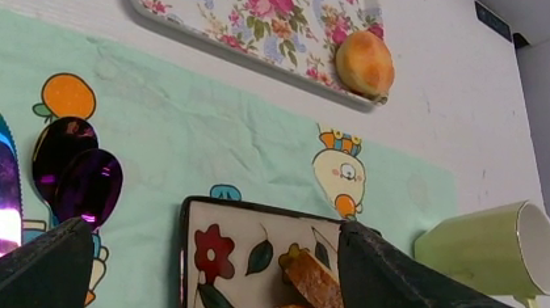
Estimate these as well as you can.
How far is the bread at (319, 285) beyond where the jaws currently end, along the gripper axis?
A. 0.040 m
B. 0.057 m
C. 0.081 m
C
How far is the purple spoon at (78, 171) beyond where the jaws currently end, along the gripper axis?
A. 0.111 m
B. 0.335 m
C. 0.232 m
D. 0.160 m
A
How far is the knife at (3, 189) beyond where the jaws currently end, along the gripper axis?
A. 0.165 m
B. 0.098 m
B
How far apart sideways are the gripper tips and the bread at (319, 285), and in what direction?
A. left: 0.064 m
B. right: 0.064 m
B
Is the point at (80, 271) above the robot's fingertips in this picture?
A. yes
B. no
B
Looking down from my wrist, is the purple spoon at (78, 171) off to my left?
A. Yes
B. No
A
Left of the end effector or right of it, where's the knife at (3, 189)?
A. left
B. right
A
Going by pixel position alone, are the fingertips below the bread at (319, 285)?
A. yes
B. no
B
